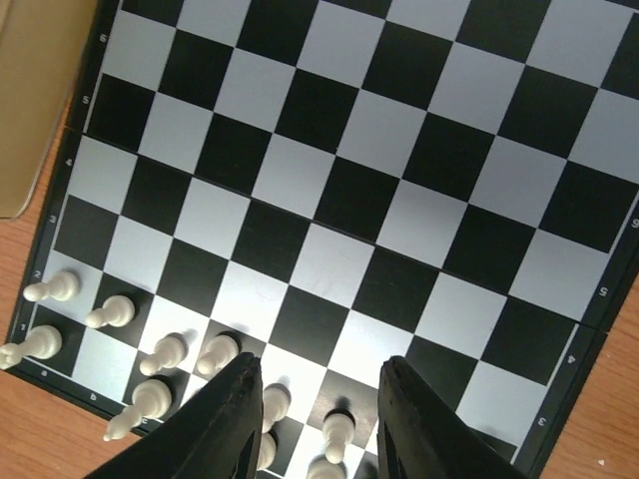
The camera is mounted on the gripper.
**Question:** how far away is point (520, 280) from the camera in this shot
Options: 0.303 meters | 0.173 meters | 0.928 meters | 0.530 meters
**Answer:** 0.173 meters

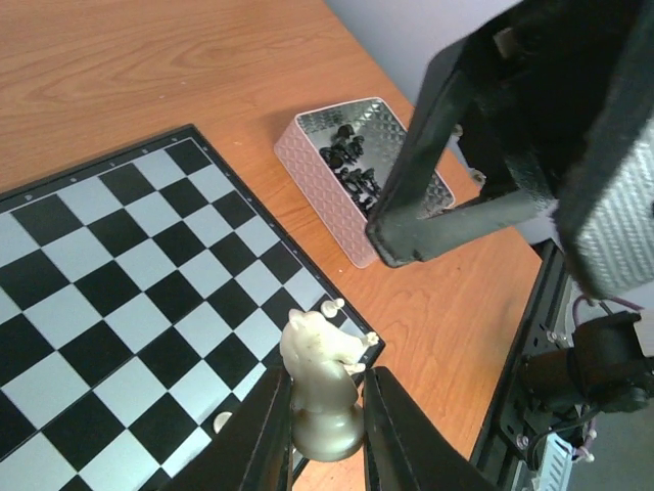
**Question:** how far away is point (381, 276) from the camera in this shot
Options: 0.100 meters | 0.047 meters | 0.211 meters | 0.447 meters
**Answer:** 0.447 meters

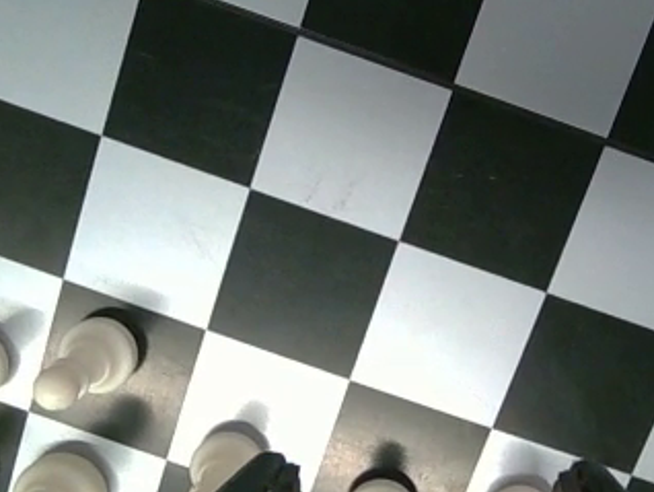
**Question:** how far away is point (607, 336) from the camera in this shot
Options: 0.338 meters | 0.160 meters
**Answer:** 0.160 meters

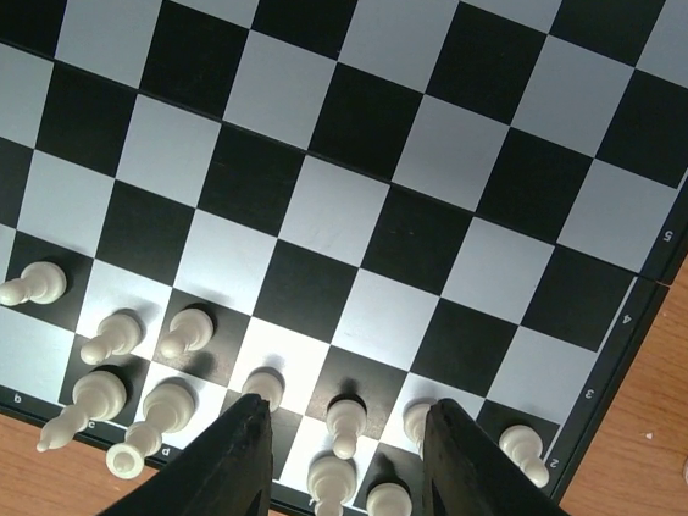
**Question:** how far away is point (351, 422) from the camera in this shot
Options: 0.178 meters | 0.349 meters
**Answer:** 0.178 meters

